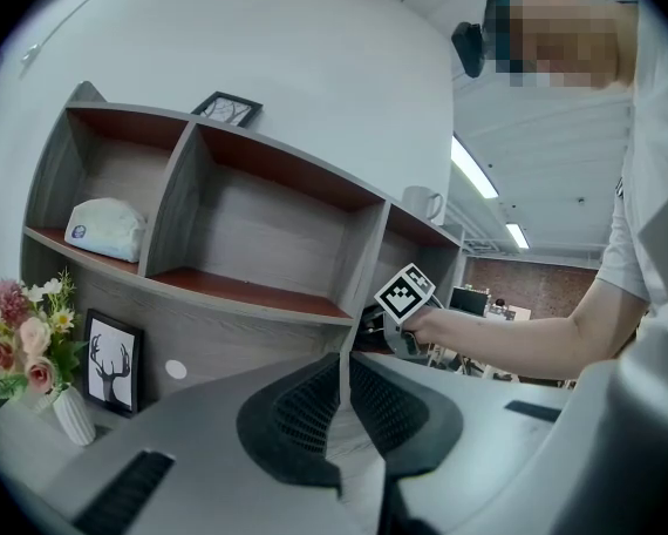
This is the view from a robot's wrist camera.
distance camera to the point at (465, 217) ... 3043mm
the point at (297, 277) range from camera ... 363mm
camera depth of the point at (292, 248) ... 354mm
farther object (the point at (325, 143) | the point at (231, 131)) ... the point at (325, 143)
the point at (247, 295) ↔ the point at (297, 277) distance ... 125mm
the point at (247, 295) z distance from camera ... 251mm
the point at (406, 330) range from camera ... 287mm
